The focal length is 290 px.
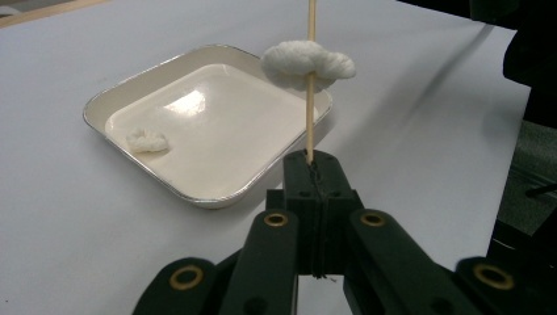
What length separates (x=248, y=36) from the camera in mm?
345

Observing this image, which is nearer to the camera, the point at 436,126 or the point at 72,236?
the point at 72,236

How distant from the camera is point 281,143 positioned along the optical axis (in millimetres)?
219

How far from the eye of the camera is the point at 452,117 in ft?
0.834

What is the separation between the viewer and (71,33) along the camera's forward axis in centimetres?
32.5

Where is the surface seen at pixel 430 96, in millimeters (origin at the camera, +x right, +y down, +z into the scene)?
(147, -60, 275)

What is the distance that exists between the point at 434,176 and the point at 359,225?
16.6 centimetres

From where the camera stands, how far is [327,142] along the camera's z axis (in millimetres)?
225

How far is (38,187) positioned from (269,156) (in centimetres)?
15.2

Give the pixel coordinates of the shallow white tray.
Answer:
[217, 197]

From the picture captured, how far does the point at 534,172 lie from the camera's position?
1.052 metres

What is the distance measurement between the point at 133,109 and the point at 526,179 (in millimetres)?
1298

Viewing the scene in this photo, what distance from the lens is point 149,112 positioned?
23.5cm

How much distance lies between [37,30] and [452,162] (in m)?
0.449

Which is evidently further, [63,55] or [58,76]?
[63,55]

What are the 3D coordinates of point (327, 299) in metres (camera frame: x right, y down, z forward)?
(0.025, 0.073, 0.145)

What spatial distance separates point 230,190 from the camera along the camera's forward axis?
0.611ft

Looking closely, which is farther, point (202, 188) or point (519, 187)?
point (519, 187)

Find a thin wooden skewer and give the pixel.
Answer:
[310, 112]
